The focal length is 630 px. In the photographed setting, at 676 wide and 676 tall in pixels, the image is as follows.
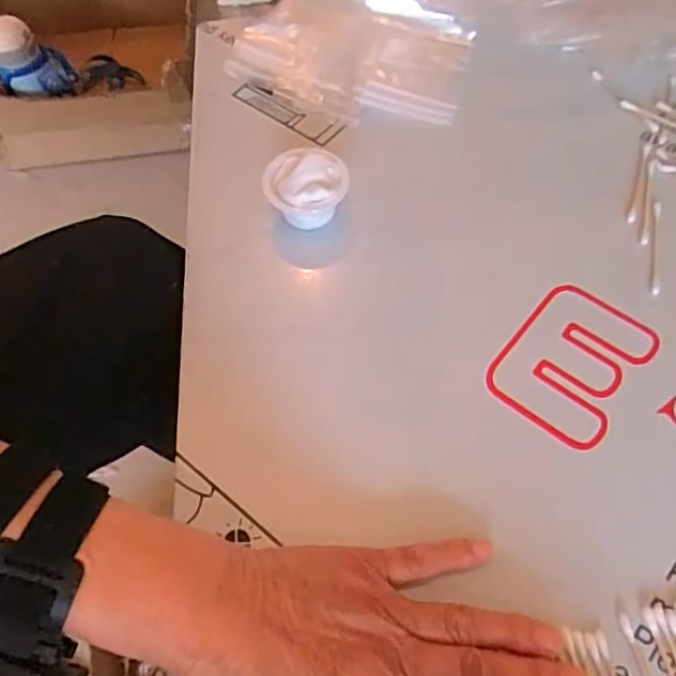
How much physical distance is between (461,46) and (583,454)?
32.6 centimetres

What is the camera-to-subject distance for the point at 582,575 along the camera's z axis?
308 mm

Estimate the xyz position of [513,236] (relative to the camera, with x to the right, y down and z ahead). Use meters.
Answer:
(0.112, -0.064, 0.402)

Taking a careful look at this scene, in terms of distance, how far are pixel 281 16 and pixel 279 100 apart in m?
0.09

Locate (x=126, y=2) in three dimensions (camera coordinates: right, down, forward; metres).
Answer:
(-0.404, -0.641, 1.212)

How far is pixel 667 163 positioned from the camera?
0.43 meters

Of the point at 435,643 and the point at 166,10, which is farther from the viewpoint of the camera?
the point at 166,10

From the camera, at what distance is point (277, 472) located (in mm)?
345

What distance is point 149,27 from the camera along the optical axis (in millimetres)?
1239

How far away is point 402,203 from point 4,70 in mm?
846

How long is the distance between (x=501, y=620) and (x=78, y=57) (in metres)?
1.34

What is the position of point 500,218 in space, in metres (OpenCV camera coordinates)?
(0.105, -0.077, 0.410)

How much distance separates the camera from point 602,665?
28.6cm

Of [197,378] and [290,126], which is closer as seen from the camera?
[197,378]

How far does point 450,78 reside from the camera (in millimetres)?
475

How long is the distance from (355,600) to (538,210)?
268mm

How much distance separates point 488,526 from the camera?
32.3cm

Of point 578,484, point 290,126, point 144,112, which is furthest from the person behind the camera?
point 144,112

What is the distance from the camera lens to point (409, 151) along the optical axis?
445mm

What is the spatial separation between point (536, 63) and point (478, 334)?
24.5cm

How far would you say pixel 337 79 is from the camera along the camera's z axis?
18.40 inches

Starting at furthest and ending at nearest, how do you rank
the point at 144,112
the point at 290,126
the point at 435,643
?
the point at 144,112, the point at 290,126, the point at 435,643

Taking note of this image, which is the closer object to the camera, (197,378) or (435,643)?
(435,643)
